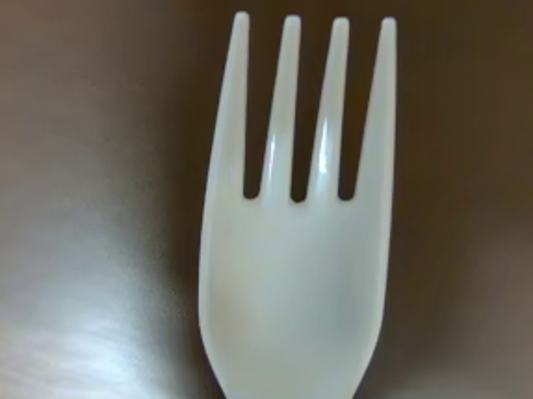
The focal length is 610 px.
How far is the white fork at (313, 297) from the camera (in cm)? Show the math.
Real size ≈ 2.7 cm
Edge pixels: (200, 289), (383, 302)
Apparent size = √((383 - 200)² + (302 - 289)²) = 183 px
Distance = focal length × real size / apparent size = 610 × 2.7 / 183 = 9.0 cm
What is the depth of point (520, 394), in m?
0.096
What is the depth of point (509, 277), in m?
0.090
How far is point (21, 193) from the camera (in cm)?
8.9
